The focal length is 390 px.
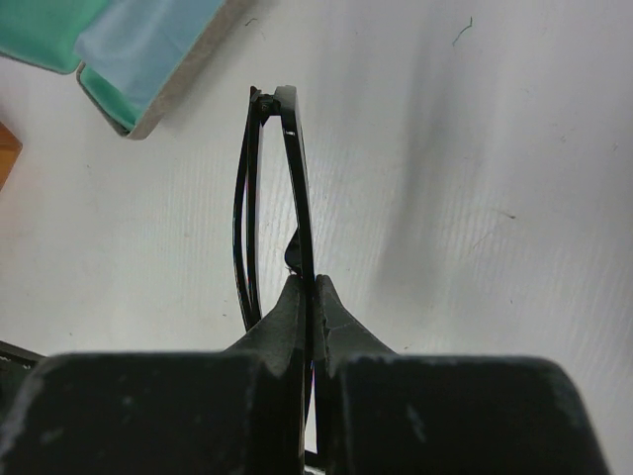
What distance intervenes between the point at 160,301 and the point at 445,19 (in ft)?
0.94

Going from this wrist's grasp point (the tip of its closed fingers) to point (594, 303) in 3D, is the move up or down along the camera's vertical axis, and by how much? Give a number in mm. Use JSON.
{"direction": "down", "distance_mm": 21}

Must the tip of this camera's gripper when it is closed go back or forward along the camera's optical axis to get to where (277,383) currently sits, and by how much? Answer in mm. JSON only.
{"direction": "back", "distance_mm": 106}

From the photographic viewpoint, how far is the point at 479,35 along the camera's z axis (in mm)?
219

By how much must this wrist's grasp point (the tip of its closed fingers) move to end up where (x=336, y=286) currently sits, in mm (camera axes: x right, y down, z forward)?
(16, 16, 121)

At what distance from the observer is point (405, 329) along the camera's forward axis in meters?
0.26

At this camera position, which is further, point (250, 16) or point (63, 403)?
point (250, 16)

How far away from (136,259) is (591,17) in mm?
343

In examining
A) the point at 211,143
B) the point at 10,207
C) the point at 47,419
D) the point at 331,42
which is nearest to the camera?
the point at 47,419

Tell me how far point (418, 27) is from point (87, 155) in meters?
0.27

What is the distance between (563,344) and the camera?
0.23 meters

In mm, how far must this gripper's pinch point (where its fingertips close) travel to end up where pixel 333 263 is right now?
119

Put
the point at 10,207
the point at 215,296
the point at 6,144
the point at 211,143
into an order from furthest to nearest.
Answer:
the point at 10,207, the point at 6,144, the point at 215,296, the point at 211,143

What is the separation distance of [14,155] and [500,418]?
0.42 metres

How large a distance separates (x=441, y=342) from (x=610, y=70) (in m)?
0.18

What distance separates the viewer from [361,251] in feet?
0.86

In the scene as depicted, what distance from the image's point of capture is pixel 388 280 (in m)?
0.26

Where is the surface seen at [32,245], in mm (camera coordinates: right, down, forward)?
(-261, 7, 351)

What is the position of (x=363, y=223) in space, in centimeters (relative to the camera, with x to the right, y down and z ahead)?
(3.1, -1.0, 25.7)

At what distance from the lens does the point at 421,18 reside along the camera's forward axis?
8.90 inches

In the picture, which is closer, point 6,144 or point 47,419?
point 47,419

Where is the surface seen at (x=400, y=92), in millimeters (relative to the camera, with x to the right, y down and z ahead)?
(51, -90, 237)

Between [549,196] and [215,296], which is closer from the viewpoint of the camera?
[549,196]

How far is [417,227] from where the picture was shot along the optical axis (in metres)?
0.25

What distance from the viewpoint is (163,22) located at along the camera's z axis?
250 millimetres

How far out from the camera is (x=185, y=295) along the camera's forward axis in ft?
1.01

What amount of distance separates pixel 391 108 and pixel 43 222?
0.32 metres
